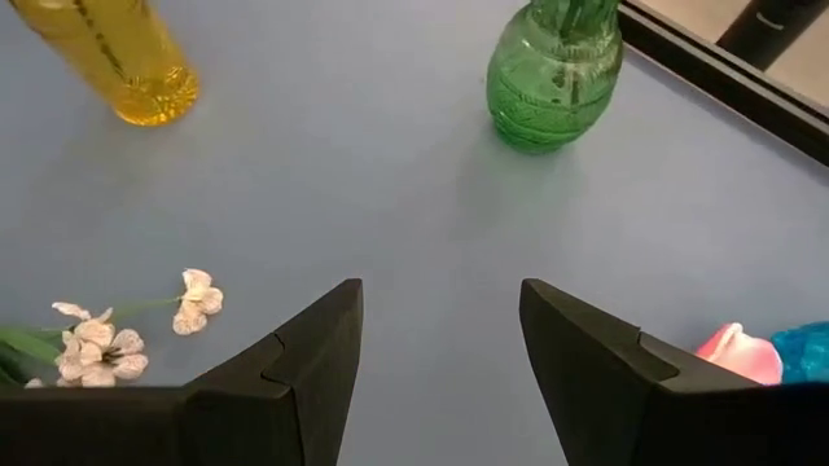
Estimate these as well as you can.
Given the gripper's current pointing direction, how far ahead of the fingertips is the green vase in inches?
5.3 inches

Do I correct left or right to get aligned with the pale blossom at 202,297?
left

In which lateral direction, left or right, does the green vase sit relative to the gripper?
right

Still short of the pink tulip after the jaws advance 2 inches straight ahead? Write 1 for yes and 0 for no.
1

Can you tell how far the pale blossom at 202,297 is from the camera in inches?
9.3 inches

The pink tulip — how much sideways and how much up or down to line up in inches?
right: 5.8 inches and down: 2.8 inches

Which one, up or down in the camera frame, makes the tool point straight at the green vase?
up

